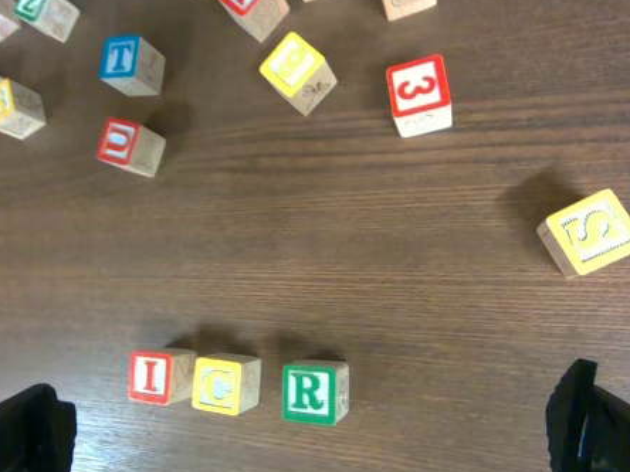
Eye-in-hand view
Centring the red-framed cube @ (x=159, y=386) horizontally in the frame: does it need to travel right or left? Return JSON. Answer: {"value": "right"}
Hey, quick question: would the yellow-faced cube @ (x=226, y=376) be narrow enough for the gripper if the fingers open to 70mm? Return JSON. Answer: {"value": true}
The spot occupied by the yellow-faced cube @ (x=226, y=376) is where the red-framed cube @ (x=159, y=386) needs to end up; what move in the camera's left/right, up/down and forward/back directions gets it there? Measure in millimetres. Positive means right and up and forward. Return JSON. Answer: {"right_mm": 43, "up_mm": 11, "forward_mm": -16}
